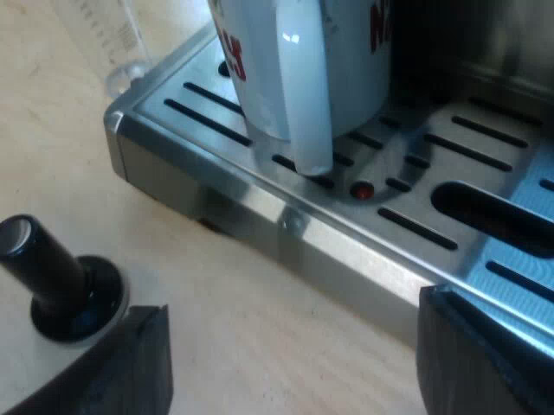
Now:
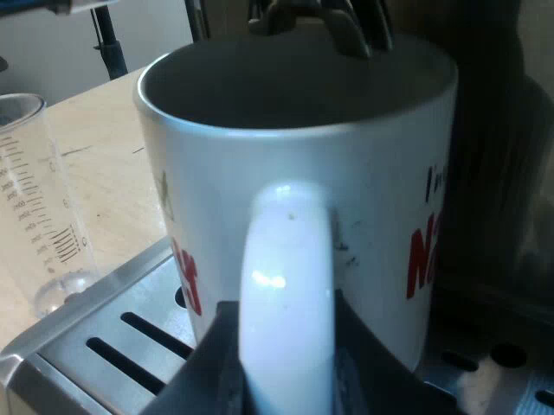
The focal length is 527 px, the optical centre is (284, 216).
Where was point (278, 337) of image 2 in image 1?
[292, 66]
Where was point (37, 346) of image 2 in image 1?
[130, 105]
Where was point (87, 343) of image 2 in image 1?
[165, 102]
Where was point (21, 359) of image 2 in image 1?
[121, 114]
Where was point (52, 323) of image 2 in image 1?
[137, 90]
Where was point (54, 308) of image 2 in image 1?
[121, 88]
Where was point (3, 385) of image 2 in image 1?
[113, 131]
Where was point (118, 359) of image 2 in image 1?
[188, 111]
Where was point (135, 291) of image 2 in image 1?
[190, 68]
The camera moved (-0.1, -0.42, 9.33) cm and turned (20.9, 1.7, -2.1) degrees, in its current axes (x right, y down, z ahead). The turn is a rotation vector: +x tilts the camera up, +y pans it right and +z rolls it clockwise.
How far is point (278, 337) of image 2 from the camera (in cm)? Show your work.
Same point in image 1: (292, 66)
Lens distortion: small
Without the rotation = (292, 66) rotated by (-20.9, -1.7, 2.1) degrees = (278, 262)
Parallax in y = 262 - 337 = -75 px
Pixels from centre = 262 - 216 = 46 px
Depth = (focal length * move down - pixels from centre * move ahead) / parallax = (527 * (-0.42) - 46 * 9.33) / (-75) = (-221.34 - 429.18) / (-75) = -650.52 / (-75) = 8.7 cm
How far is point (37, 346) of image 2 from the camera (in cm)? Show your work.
Same point in image 1: (130, 105)
Lens distortion: small
Without the rotation = (130, 105) rotated by (-20.9, -1.7, 2.1) degrees = (115, 293)
Parallax in x = 115 - 37 = 78 px
Pixels from centre = 115 - 284 = -169 px
Depth = (focal length * move right - pixels from centre * move ahead) / parallax = (527 * (-0.1) - (-169) * 9.33) / 78 = (-52.7 - (-1576.77)) / 78 = 1524.07 / 78 = 19.5 cm
